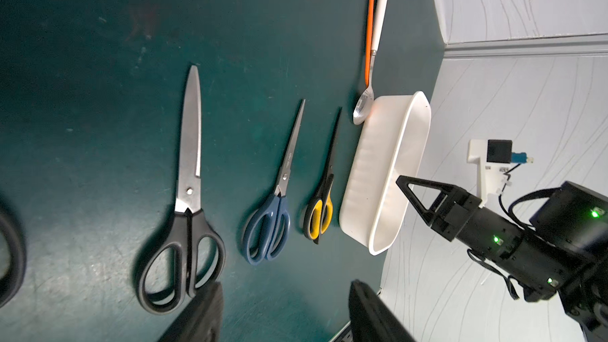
To move the blue scissors near (x=267, y=247) onto the spot of the orange stick near (x=370, y=12) by the shortest path, which way does it go in the image, left or right?
A) left
B) right
B
If the arm must approach the orange stick near (x=370, y=12) from the side without crossing over the blue scissors near (x=267, y=247) in the image, should it come from the right or left?
A) right
B) left
A
